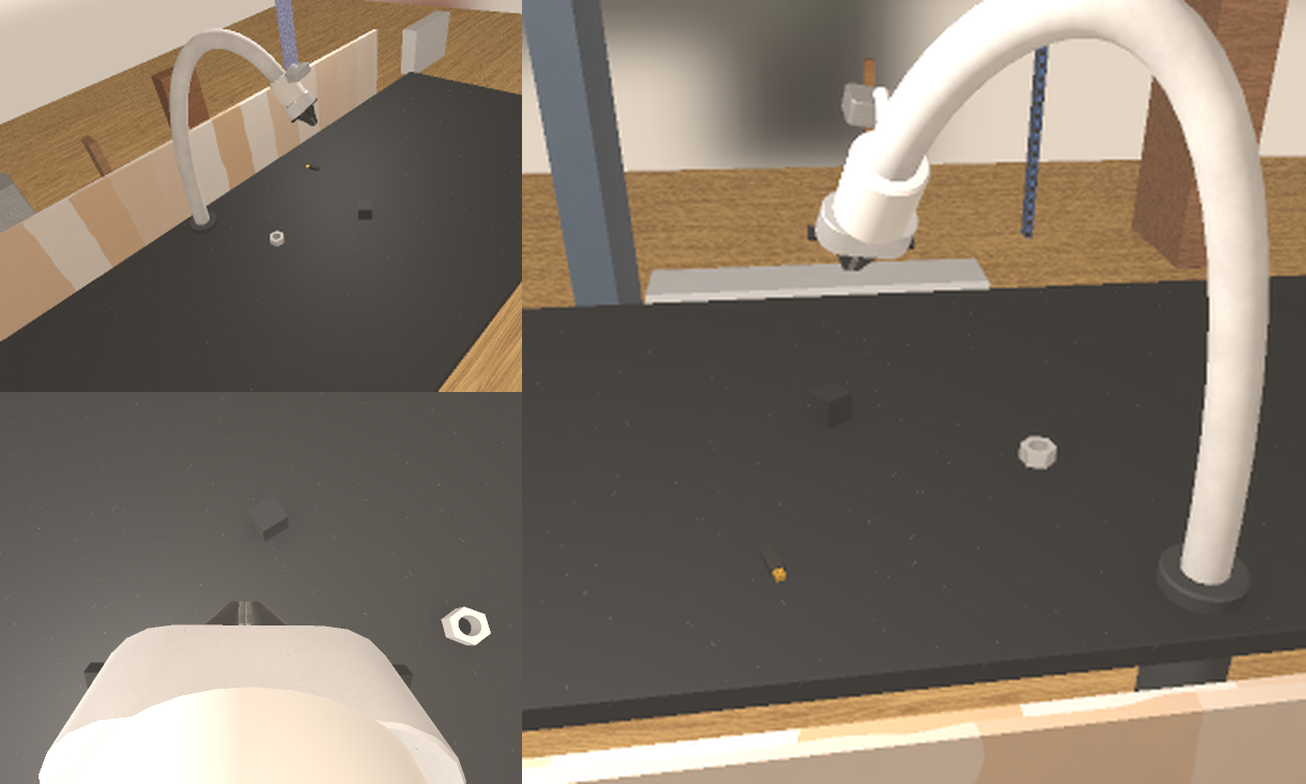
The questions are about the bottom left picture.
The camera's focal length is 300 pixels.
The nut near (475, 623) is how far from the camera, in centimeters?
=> 38.7 centimeters
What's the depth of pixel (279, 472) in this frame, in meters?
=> 0.457 meters
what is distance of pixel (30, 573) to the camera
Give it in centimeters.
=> 46.6 centimeters
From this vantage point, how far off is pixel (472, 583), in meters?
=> 0.405 meters
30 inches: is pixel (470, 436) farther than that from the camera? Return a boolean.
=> false
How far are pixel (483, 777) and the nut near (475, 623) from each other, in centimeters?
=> 16.7 centimeters
